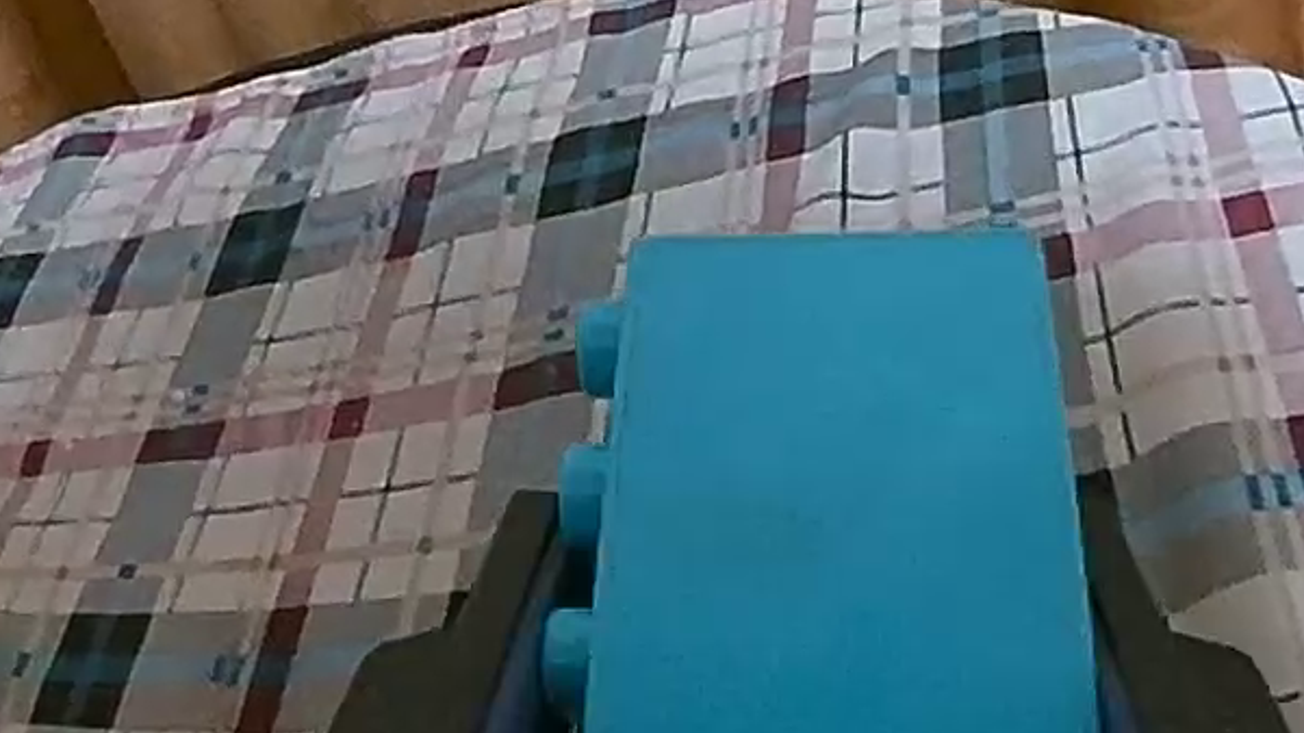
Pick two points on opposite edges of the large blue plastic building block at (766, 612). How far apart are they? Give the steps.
True size ≈ 3.8 cm
Edge pixels: (586, 617), (1089, 605)
Apparent size = √((1089 - 586)² + (617 - 605)²) = 503 px
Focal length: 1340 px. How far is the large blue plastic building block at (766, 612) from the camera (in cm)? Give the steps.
Depth = focal length × true size / apparent size = 1340 × 3.8 / 503 = 10.1 cm
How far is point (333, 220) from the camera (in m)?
0.28
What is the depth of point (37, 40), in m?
0.42
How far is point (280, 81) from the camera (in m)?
0.33
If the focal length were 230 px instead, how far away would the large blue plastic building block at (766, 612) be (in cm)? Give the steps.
Depth = focal length × true size / apparent size = 230 × 3.8 / 503 = 1.7 cm
